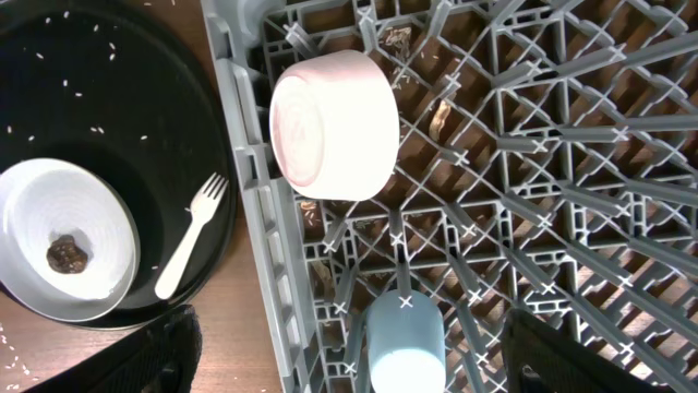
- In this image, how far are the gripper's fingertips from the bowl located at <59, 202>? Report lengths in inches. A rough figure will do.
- Approximately 18 inches.
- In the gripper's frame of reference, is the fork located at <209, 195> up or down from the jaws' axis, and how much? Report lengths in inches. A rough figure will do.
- 3 inches down.
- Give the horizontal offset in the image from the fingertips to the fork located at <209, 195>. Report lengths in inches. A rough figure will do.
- 6 inches to the left.
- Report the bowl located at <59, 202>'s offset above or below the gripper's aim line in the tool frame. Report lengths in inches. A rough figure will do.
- 4 inches down.
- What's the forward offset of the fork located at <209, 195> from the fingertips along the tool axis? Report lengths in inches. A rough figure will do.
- Approximately 10 inches.
